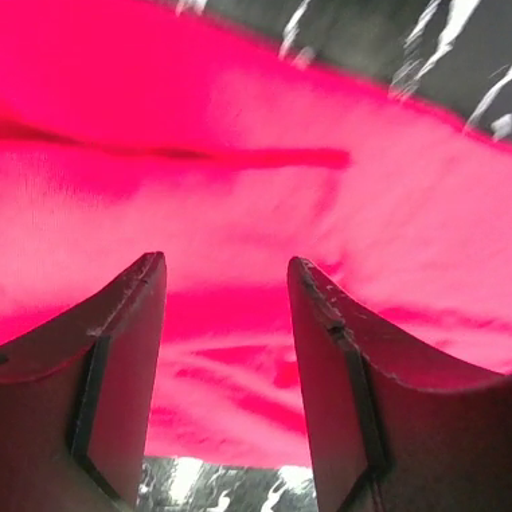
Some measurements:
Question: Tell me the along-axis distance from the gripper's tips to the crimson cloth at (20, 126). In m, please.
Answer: About 0.038 meters, forward only.

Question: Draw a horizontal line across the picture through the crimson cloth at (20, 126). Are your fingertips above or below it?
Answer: The fingertips appear below the crimson cloth at (20, 126) in the picture.

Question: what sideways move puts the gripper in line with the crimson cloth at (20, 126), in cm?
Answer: Approximately 6.3 centimeters left.

